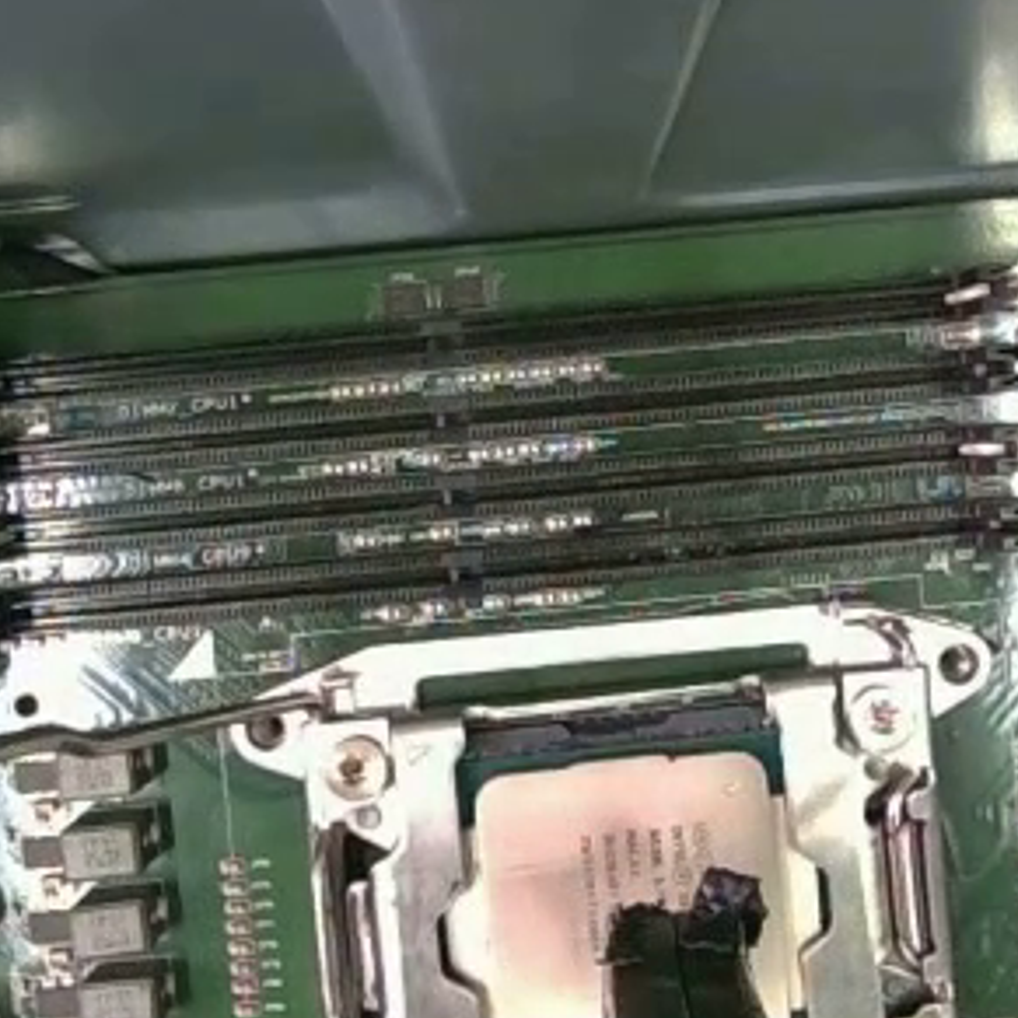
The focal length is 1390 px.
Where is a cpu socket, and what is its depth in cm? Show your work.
Pixel: (512, 788)
Opposite edges: (315, 901), (940, 852)
Apparent span = sqrt((940 - 315)^2 + (901 - 852)^2) = 627 px
Real span: about 8.3 cm
Distance = focal length * real span / apparent span = 1390 * 8.3 / 627 = 18.4 cm
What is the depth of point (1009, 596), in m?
0.192
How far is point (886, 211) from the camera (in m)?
0.185
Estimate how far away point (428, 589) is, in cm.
18.9
